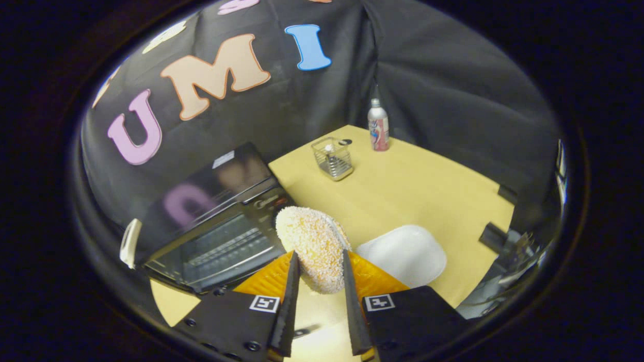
I'm trying to figure out if the drink bottle near (377, 125) or the yellow table near (417, 191) is closer to the camera. Which?
Answer: the yellow table
is the point at (325, 132) closer than 180 centimeters to the camera
Return a boolean.
Answer: true
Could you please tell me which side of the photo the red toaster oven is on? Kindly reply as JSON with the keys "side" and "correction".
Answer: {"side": "left", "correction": "The toaster oven is black, not red."}
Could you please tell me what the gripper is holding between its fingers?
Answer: A fuzzy, pale sponge-like object
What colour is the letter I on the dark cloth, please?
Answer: The letter I is blue.
